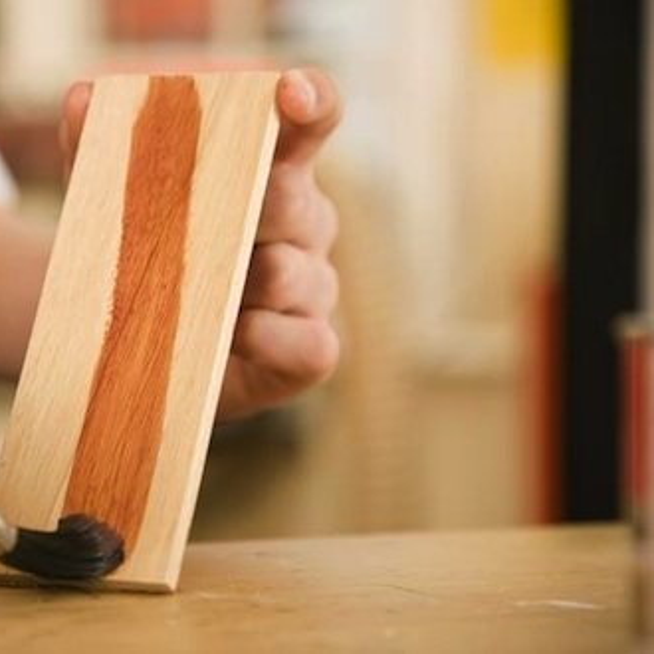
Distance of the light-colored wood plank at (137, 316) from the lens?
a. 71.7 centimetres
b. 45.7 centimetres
a.
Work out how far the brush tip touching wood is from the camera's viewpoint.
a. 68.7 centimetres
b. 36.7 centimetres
a.
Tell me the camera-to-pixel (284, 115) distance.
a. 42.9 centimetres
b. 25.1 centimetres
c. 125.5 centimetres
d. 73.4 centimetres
d.
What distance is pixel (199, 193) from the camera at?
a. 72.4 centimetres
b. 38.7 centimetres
a.
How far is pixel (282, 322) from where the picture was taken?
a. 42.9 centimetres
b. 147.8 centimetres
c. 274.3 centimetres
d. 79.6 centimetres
d.
